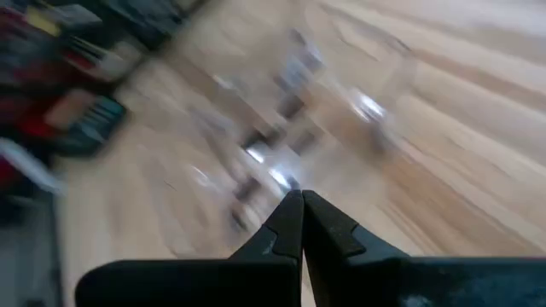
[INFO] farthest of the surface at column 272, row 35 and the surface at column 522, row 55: surface at column 272, row 35
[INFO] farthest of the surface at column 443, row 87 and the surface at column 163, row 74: surface at column 163, row 74
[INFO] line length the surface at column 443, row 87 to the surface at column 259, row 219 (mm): 252
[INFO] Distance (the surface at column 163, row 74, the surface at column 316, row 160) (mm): 401
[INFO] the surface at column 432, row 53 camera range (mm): 323
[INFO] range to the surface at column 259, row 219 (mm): 325
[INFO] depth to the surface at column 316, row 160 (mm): 327
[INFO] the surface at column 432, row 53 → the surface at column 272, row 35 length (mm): 250
